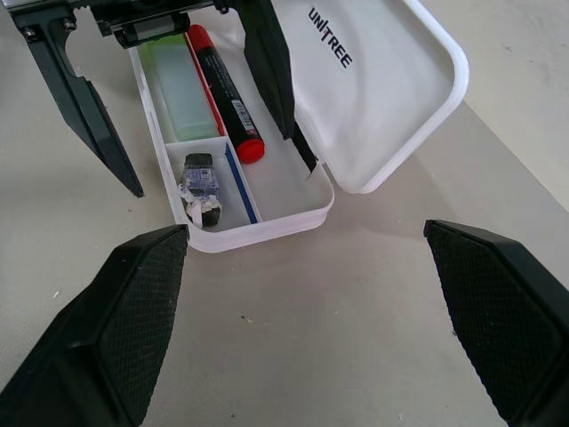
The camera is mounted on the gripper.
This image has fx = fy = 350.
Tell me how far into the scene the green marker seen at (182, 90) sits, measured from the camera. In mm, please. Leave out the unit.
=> 221
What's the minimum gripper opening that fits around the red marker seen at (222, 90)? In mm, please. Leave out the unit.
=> 16
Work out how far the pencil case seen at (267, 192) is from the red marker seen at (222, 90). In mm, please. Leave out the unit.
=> 75
